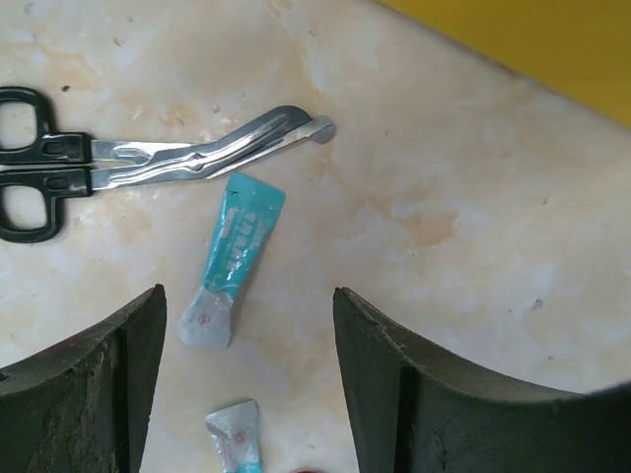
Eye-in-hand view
[request] How far should the hand move laterally to line up with the small teal packet located at <252, 199>?
[reply] Right 0.1 cm.
[request] What's the approach-axis offset to the small teal packet located at <252, 199> from the fingertips?
Options: 2.0 cm | 4.4 cm | 0.9 cm
[reply] 4.4 cm
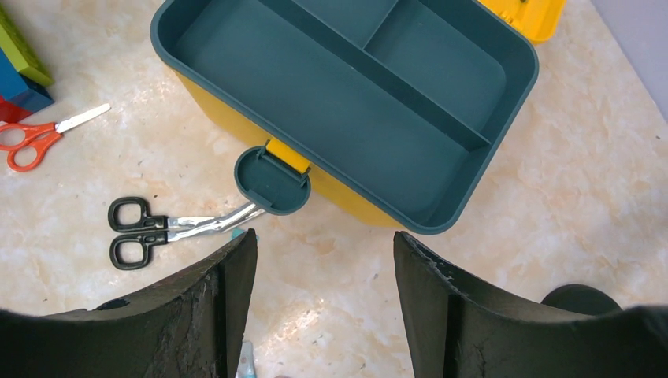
[request] How far should the hand move laterally to line up with the dark teal tray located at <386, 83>?
Options: left 3.9 cm | right 3.9 cm
[reply] right 3.9 cm
[request] What's the approach-axis offset to the dark teal tray from the fingertips?
Options: 2.3 cm | 7.0 cm | 12.2 cm | 4.0 cm
[reply] 12.2 cm
